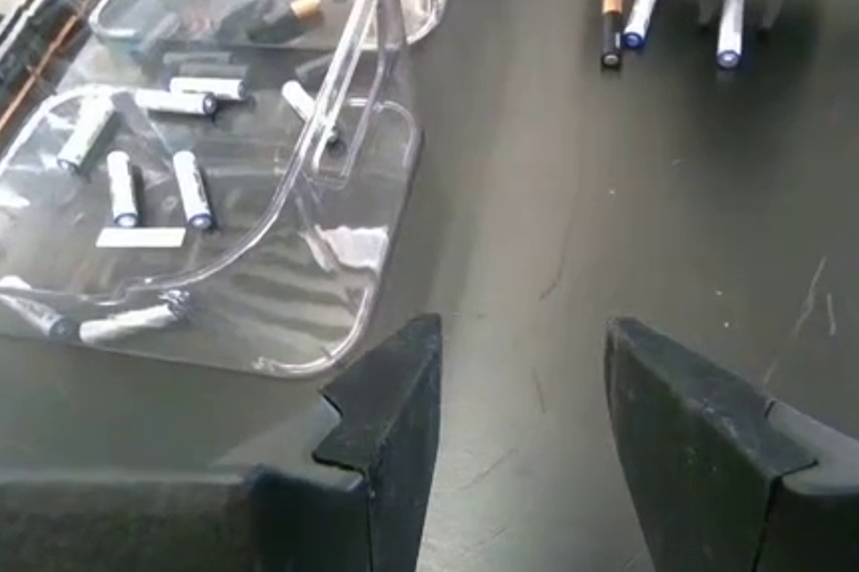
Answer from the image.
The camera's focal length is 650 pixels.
Question: If I exchange the positions of the white AAA battery near (126, 214) and the copper-tipped battery near (612, 2), which way does the copper-tipped battery near (612, 2) travel in this photo, right or left?
Answer: Left

Question: Reading the image from its top edge downward, does the copper-tipped battery near (612, 2) come before the white AAA battery near (126, 214)?
Answer: Yes

Question: Suppose the copper-tipped battery near (612, 2) stays put and the white AAA battery near (126, 214) is blown away from it. Would the white AAA battery near (126, 214) drift to the right in the photo?
Answer: No

